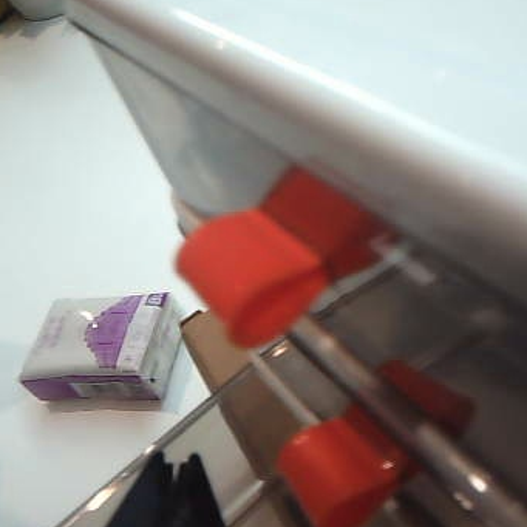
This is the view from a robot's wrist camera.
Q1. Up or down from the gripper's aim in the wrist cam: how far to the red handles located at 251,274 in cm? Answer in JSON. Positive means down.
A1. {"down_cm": -3.3}

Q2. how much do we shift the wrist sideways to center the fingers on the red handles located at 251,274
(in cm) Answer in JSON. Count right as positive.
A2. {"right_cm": 1.0}

